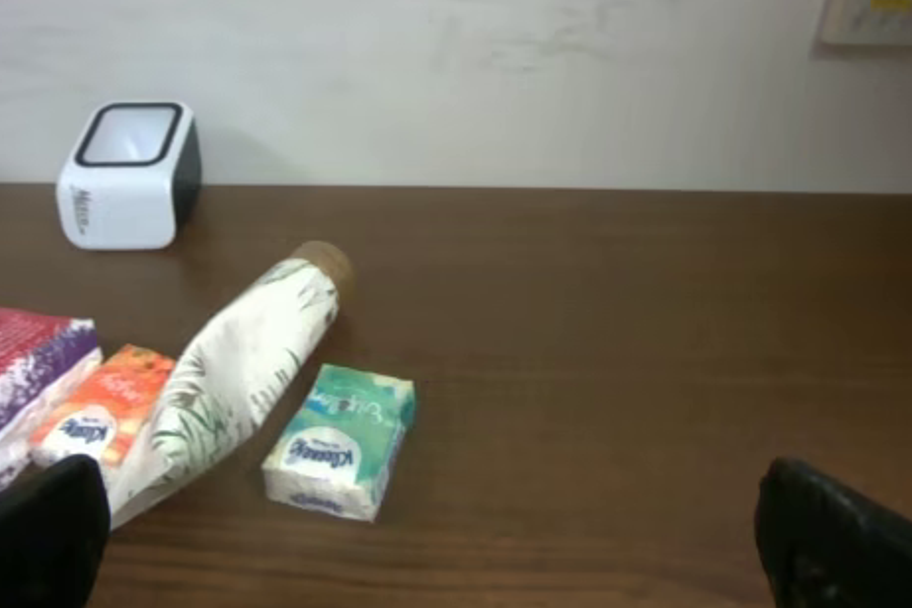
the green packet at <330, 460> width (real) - 0.052 metres
